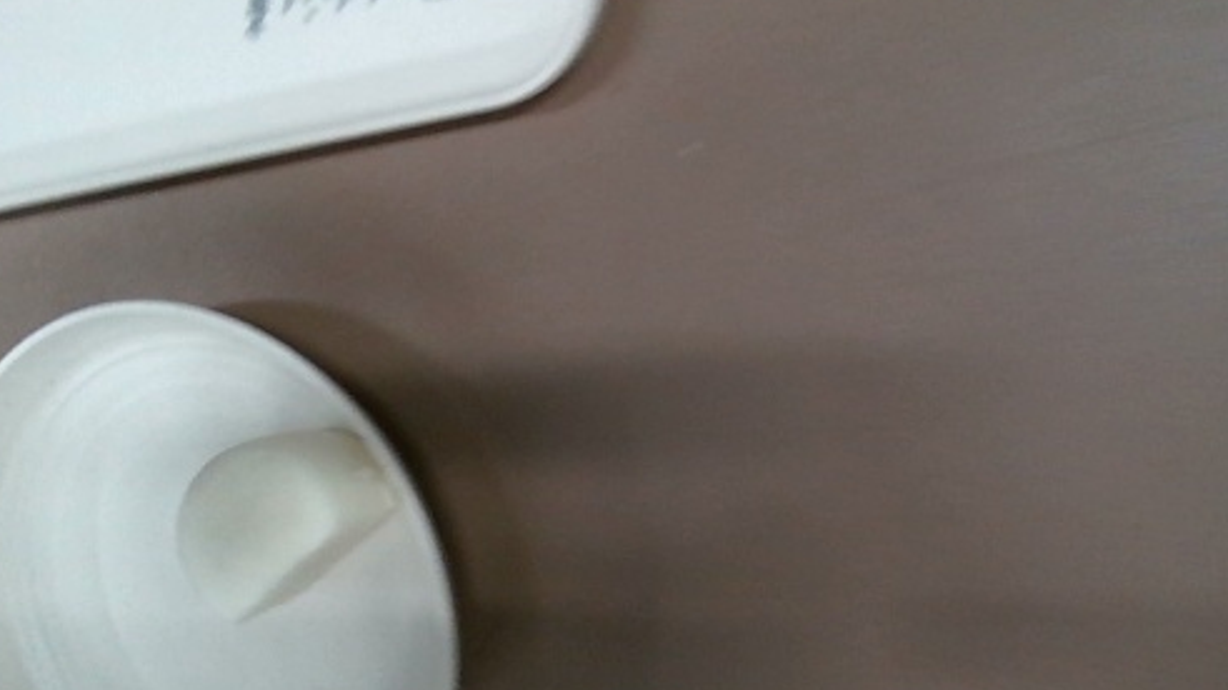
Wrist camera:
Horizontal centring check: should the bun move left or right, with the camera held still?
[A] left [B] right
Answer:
[B]
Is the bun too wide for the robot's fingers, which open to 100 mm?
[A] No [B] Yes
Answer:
[A]
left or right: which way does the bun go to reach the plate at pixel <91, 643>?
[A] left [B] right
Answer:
[A]
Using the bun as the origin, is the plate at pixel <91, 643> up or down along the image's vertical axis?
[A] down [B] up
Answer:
[A]
